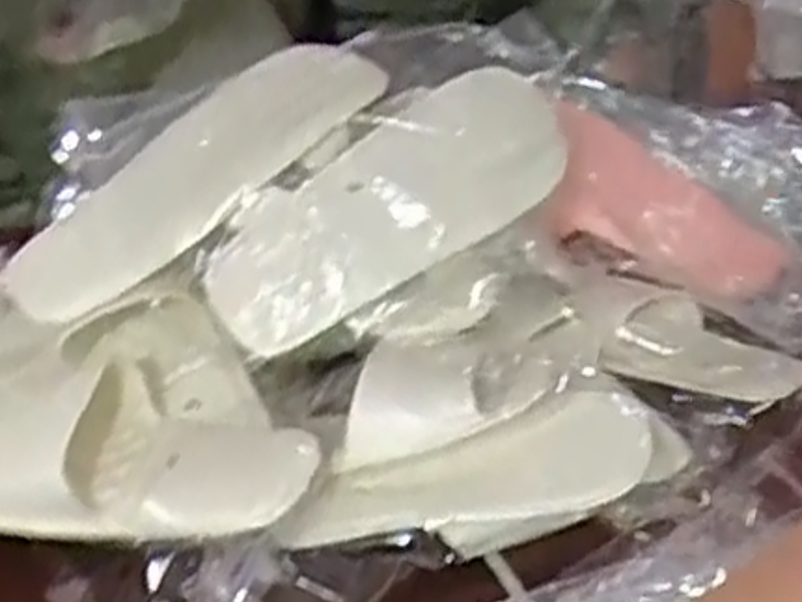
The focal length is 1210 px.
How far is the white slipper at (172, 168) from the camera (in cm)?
83.1
